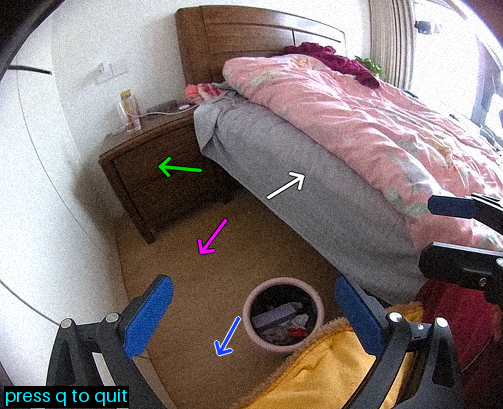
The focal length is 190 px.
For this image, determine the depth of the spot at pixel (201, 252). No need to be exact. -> It's 31 in away.
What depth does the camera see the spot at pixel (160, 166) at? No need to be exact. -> 26 in or so.
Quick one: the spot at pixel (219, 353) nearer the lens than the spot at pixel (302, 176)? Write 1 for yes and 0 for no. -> 0
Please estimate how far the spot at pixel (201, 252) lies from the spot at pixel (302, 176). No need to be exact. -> Approximately 21 in.
